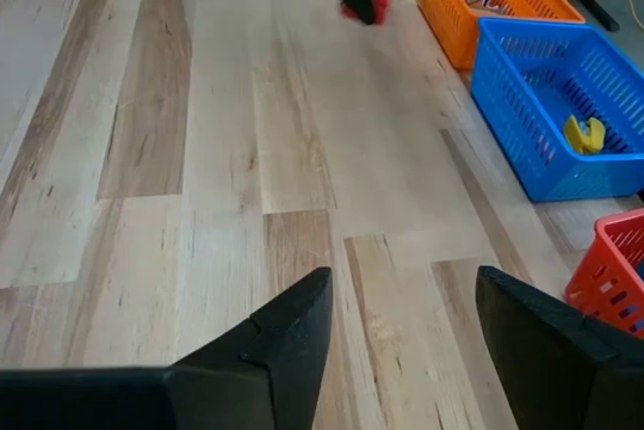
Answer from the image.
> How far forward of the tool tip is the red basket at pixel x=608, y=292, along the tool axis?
0.067 m
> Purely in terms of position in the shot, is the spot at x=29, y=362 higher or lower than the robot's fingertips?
lower
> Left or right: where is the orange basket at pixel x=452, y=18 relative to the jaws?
right
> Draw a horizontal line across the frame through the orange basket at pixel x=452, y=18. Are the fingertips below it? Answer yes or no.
yes
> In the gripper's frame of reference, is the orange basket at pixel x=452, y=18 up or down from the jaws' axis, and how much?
0.098 m up
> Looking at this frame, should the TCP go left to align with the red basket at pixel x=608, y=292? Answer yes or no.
no
